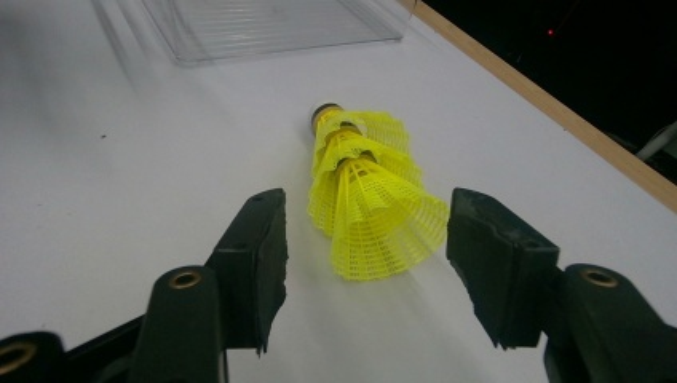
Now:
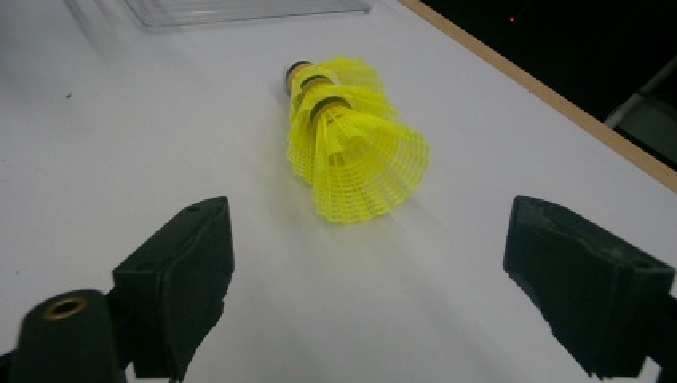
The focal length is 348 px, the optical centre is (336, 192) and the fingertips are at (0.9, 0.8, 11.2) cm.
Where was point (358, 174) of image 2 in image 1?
[379, 228]
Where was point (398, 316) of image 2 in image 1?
out of view
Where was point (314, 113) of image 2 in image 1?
[337, 165]
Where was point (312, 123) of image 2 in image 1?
[335, 173]
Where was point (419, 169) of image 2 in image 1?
[441, 231]
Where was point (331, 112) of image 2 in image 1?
[354, 166]
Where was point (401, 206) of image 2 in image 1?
[421, 264]
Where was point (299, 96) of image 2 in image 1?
[324, 147]
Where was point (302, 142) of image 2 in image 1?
[324, 191]
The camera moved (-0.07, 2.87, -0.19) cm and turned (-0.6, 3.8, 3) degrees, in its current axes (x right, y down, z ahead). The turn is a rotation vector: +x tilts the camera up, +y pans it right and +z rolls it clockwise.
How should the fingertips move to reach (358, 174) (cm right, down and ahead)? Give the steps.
In image 1: (379, 228)
Lens distortion: small
With the camera's turn undone = (379, 228) rotated by (0.6, -3.8, -3) degrees = (357, 222)
Disparity in y = 222 - 174 = 48 px
Pixels from centre = 222 - 192 = 30 px
Depth = (focal length * move down - pixels from centre * move ahead) / disparity = (348 * 2.87 - 30 * (-0.19)) / 48 = (998.76 - (-5.7)) / 48 = 1004.46 / 48 = 20.9 cm
Right of the camera = (x - centre x) * depth / focal length = (358 - 336) * 20.9 / 348 = 1.3 cm
Down from the camera = (y - centre y) * depth / focal length = (174 - 192) * 20.9 / 348 = -1.1 cm
Offset = (right, down, depth) - fingertips = (1.3, -1.1, 20.9) - (0.9, 0.8, 11.2) = (0.4, -1.9, 9.7) cm
Between the fingers? no
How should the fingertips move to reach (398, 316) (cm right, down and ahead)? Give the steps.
In image 1: out of view, so can't triangulate
Estimated depth: about 16.7 cm
Right of the camera = (x - centre x) * depth / focal length = (398 - 336) * 16.7 / 348 = 3.0 cm
Down from the camera = (y - centre y) * depth / focal length = (316 - 192) * 16.7 / 348 = 6.0 cm
Offset = (right, down, depth) - fingertips = (3.0, 6.0, 16.7) - (0.9, 0.8, 11.2) = (2.1, 5.2, 5.5) cm
Between the fingers? no
